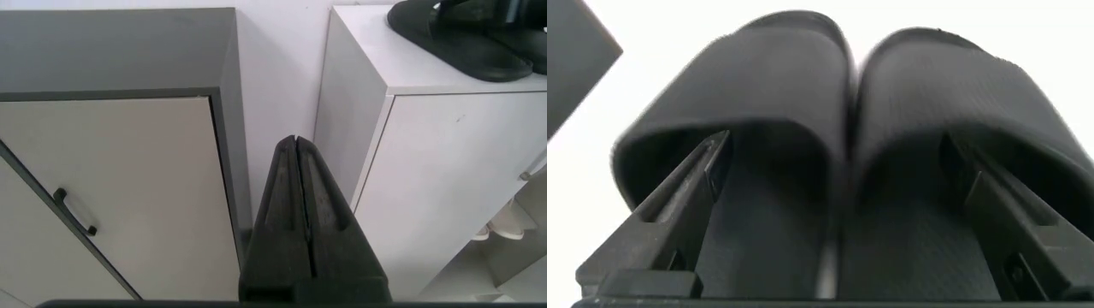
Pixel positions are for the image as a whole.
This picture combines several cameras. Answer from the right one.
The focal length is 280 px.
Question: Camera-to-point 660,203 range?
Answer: I'd estimate 8 cm.

